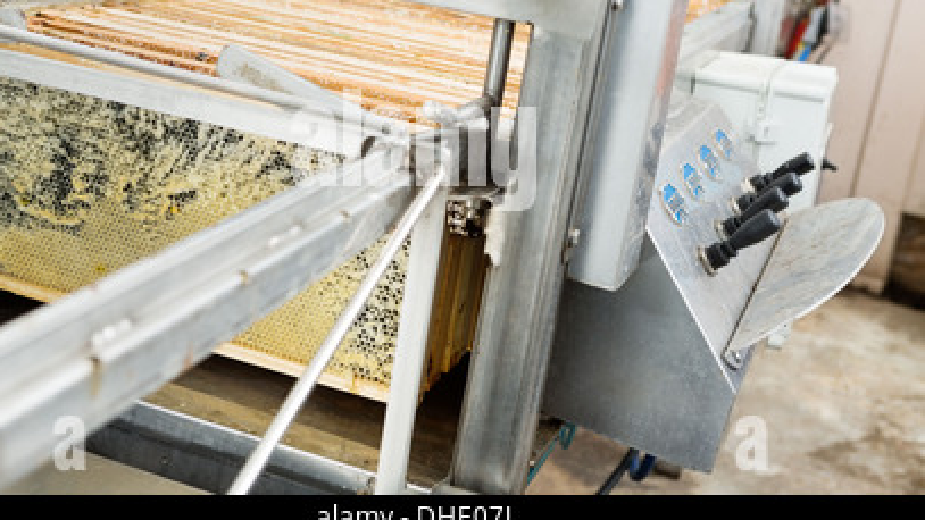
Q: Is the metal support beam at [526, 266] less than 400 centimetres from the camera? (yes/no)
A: yes
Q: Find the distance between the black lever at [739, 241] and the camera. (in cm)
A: 186 centimetres
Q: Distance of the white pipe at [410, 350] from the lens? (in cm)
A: 161 centimetres
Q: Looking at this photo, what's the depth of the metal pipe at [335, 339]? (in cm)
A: 138 centimetres
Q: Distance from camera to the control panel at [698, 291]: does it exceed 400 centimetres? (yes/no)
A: no
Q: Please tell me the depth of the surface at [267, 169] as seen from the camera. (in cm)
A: 178 centimetres
